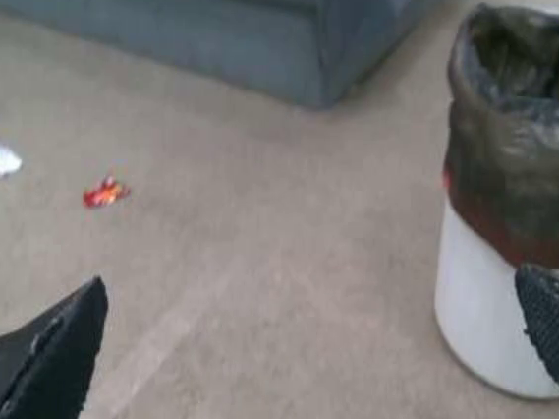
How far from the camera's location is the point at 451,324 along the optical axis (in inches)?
22.62

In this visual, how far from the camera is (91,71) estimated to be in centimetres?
124.8

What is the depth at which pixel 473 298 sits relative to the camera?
52.8 centimetres

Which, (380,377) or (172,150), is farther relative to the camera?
(172,150)

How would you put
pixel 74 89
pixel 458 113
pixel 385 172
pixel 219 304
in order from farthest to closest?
pixel 74 89, pixel 385 172, pixel 219 304, pixel 458 113

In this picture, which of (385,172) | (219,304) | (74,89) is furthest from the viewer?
(74,89)

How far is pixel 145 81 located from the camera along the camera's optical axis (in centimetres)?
120.2

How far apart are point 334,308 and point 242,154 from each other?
1.233ft

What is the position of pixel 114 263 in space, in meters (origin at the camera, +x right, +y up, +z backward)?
(-0.247, -0.062, -0.714)

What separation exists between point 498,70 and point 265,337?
1.212ft

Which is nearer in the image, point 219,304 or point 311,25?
point 219,304

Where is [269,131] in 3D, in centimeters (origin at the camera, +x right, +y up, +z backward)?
(-2.0, 11.8, -100.9)

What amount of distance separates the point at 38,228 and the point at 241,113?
45.9 centimetres

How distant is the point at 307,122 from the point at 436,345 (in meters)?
0.526

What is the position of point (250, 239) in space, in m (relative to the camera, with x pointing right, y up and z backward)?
(-0.045, -0.037, -0.748)

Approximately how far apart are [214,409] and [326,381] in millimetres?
132

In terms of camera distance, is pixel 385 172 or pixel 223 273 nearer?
pixel 223 273

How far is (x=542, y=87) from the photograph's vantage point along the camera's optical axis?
59.0 centimetres

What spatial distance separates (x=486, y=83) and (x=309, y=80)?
2.067 ft

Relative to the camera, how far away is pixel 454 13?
5.016 feet

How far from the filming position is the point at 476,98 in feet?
1.472

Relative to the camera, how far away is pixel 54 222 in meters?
0.789

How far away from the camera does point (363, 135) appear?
38.89 inches
